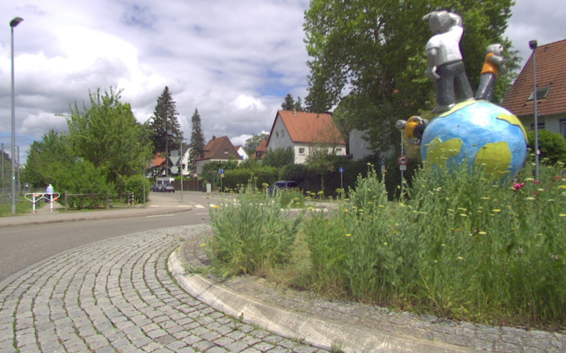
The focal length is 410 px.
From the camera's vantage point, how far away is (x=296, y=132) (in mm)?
59566

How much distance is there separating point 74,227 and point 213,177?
5395 cm

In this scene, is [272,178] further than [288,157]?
No

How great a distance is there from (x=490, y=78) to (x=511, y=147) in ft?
5.68

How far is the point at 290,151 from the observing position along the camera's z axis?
57.0 m

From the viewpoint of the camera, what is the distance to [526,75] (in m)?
32.6

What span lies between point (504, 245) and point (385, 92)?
3550cm

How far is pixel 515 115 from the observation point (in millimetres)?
7953

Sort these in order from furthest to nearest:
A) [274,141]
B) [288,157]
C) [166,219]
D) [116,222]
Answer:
[274,141] > [288,157] > [166,219] > [116,222]

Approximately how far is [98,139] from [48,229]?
10.1 metres

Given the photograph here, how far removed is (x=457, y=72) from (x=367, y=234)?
4.99 m

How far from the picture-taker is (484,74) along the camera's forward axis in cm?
877

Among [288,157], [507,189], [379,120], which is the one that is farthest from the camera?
[288,157]

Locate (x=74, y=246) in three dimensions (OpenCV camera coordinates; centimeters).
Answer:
(-478, 157, 899)

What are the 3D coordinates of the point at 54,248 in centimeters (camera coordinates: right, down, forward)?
(-532, 163, 906)

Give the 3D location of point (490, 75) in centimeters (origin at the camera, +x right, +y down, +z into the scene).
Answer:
(417, -199, 866)

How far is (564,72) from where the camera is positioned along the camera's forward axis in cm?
3015

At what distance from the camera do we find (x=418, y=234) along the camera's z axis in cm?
486

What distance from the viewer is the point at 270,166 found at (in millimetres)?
55283

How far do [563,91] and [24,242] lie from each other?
3204 centimetres

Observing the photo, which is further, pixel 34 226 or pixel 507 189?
pixel 34 226

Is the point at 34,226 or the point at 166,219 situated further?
the point at 166,219

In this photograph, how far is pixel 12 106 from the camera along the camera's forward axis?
1663cm
